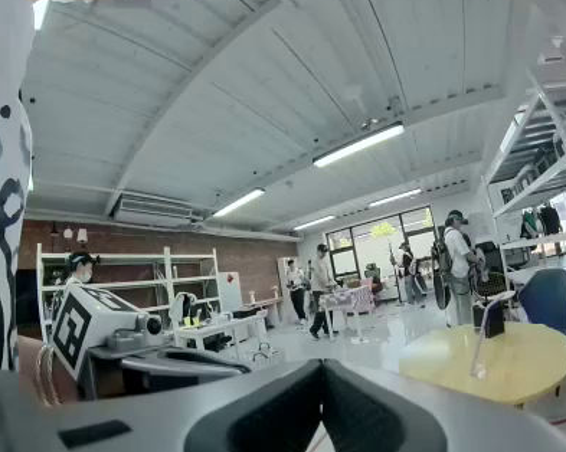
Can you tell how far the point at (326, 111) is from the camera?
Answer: It's 2.42 m away.
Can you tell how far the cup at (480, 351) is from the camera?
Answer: It's 0.37 m away.
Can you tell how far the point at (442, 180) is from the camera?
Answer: It's 4.21 m away.
